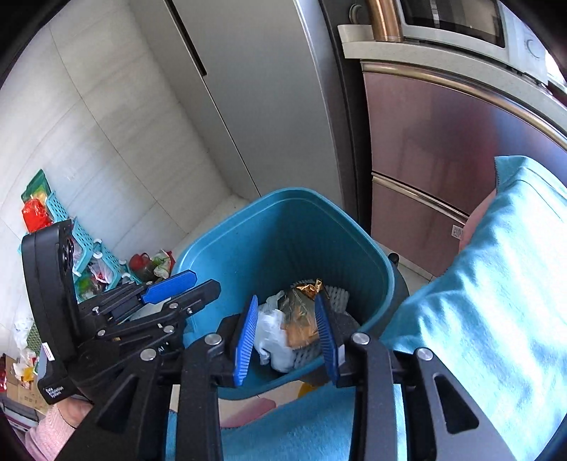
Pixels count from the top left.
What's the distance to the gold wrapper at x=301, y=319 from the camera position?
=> Approximately 24.5 centimeters.
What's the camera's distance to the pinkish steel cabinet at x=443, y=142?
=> Approximately 33.5 centimeters.
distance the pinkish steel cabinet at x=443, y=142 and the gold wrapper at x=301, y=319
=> Approximately 45.3 centimeters.
